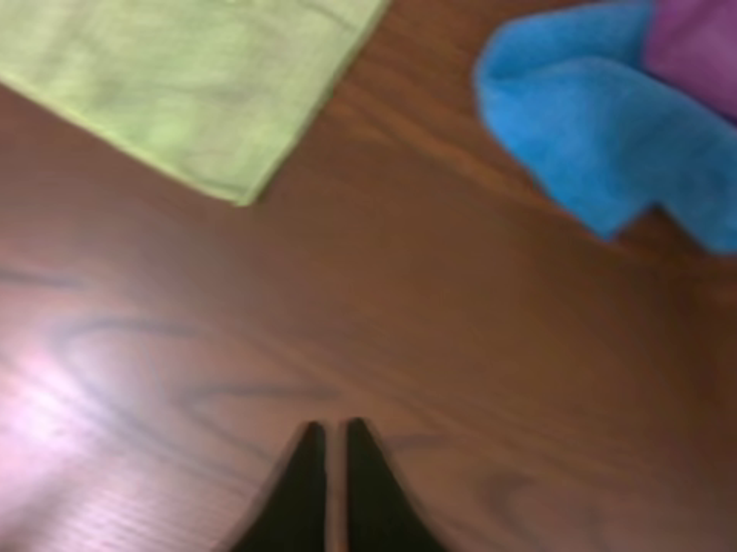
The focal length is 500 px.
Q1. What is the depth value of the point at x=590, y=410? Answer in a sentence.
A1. The point at x=590, y=410 sits 38.4 cm from the camera.

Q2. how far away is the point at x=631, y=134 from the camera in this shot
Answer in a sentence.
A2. The scene depth at the point at x=631, y=134 is 35.5 cm.

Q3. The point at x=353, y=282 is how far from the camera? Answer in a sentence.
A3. Seen from the camera, the point at x=353, y=282 lies at a depth of 35.9 cm.

